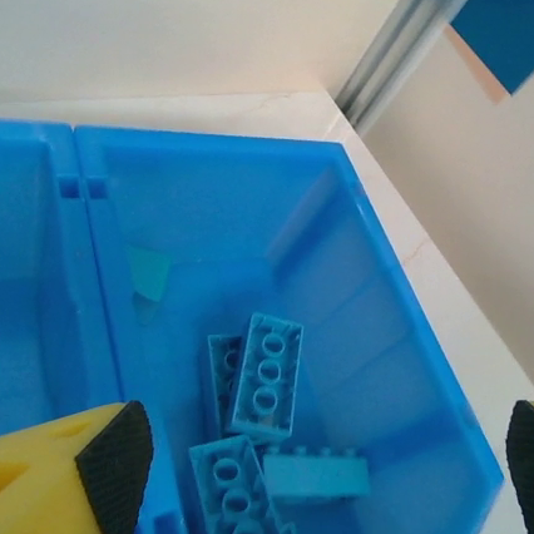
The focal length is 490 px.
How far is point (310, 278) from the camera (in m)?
0.325
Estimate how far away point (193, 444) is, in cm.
27.0
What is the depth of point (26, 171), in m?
0.215
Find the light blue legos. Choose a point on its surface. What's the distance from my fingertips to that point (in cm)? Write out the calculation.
Where the fingertips would meet: pixel (328, 427), depth ≈ 9.4 cm
Light blue legos: pixel (267, 379), depth ≈ 26.5 cm
Ahead = object depth - fingertip depth = 26.5 - 9.4 = 17.1 cm
Right of the fingertips ≈ -3.0 cm
Down from the fingertips ≈ 3.8 cm
Total distance = √(ahead² + right² + down²) = √(17.1² + (-3.0)² + 3.8²) = 17.8 cm
